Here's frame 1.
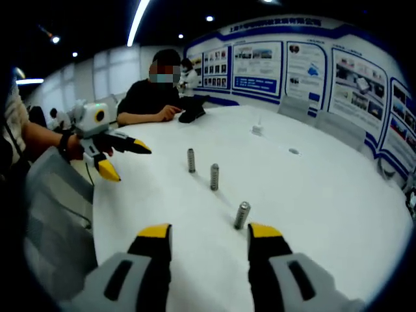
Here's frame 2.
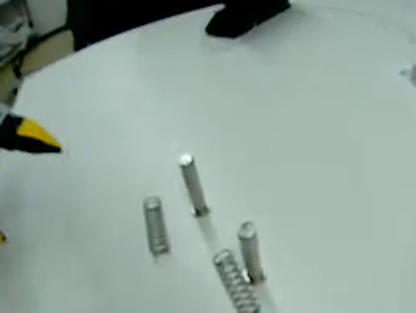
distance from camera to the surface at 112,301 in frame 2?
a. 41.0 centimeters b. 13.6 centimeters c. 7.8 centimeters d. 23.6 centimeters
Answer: d
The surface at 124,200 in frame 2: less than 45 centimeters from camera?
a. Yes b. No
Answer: a
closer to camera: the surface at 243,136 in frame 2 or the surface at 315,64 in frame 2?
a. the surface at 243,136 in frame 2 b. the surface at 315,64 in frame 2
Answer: a
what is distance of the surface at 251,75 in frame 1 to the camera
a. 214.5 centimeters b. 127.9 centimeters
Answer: a
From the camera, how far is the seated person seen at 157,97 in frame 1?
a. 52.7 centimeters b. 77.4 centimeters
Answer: b
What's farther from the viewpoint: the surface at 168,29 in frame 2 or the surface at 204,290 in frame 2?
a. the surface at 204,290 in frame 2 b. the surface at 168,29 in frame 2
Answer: b
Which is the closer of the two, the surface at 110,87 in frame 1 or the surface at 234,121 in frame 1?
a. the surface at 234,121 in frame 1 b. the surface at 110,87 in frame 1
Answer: a
